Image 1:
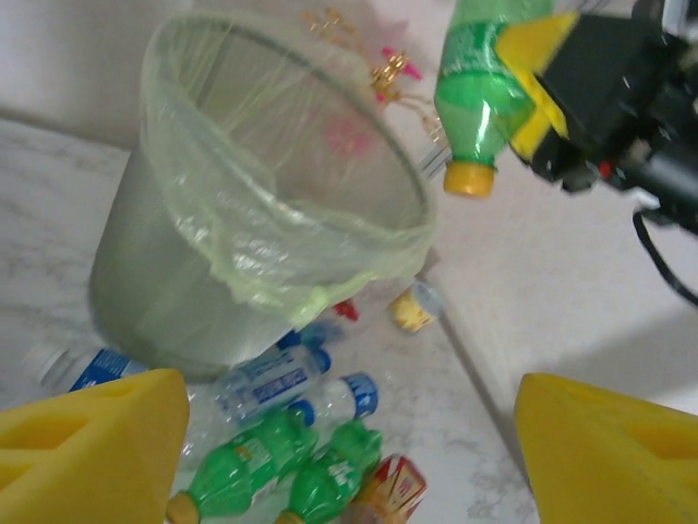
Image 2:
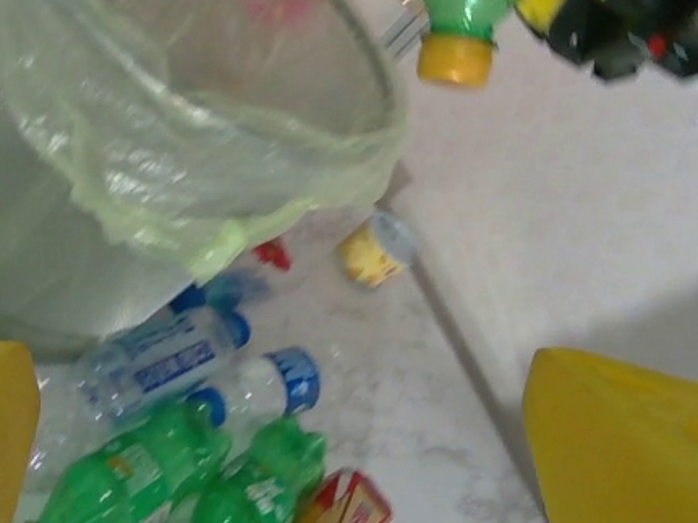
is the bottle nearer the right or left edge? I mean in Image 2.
left
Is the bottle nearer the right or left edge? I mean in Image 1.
left
